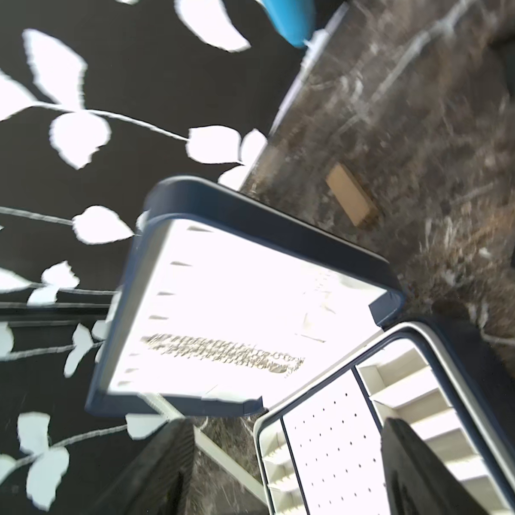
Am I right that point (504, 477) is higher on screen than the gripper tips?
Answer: No.
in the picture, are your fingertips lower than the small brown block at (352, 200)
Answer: Yes.
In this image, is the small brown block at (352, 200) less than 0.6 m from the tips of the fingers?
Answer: Yes.
